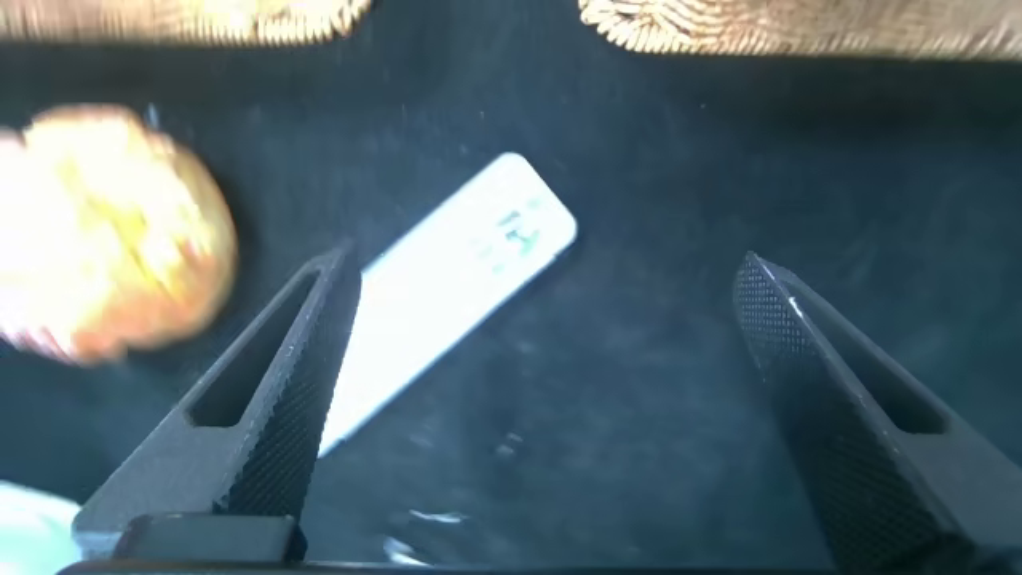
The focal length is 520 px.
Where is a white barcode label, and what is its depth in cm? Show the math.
Position in the image: (495, 233)
Edge pixels: (380, 257), (454, 344)
Apparent span = sqrt((454 - 380)^2 + (344 - 257)^2) = 114 px
Real span: about 3.9 cm
Depth = focal length * real span / apparent span = 520 * 3.9 / 114 = 17.8 cm
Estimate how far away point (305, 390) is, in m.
0.096
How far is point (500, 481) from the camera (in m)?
0.187
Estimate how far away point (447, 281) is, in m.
0.177
